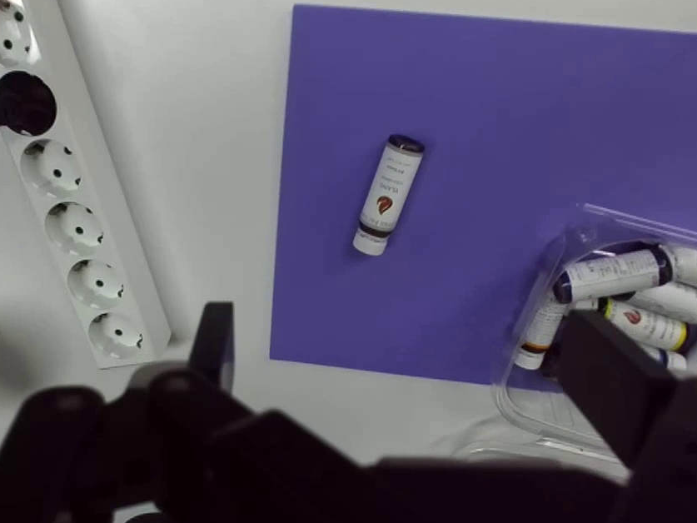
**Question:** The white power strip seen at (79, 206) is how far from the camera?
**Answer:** 0.398 meters.

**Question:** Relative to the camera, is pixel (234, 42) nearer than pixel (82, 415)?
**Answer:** Nope.

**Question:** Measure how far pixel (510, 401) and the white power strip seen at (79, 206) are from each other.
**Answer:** 0.346 meters.

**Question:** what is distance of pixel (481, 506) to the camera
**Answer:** 0.090 meters.

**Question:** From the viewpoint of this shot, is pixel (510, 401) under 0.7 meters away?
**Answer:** Yep.

